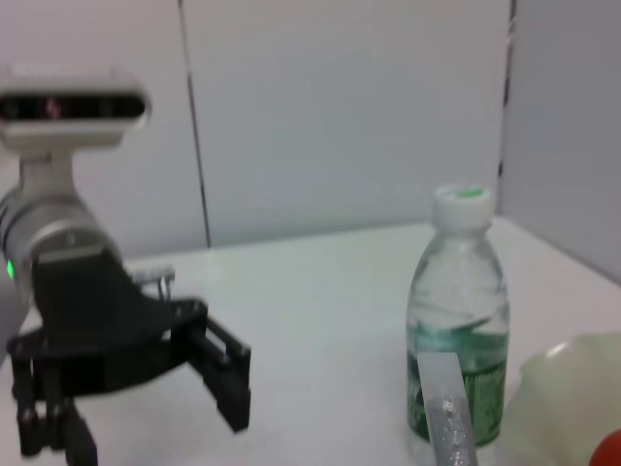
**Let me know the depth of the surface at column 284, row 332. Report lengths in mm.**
550

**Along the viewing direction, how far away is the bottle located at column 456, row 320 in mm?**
328

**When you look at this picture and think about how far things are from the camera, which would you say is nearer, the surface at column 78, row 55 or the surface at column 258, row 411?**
surface at column 258, row 411

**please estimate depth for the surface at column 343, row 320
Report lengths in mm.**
564

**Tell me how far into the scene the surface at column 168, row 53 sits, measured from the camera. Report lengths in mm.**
682

